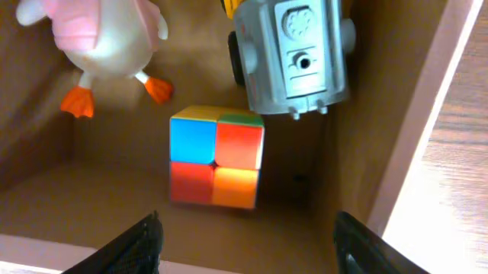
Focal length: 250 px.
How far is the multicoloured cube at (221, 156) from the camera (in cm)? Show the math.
True size ≈ 5.0 cm
Endpoints: (170, 151), (261, 160)
Size in pixels = √((261 - 170)² + (160 - 151)²) = 91 px
Depth = focal length · true size / size in pixels = 250 · 5.0 / 91 = 13.7 cm
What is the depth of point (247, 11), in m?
0.101
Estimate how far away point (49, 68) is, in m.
0.154
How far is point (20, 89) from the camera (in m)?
0.138
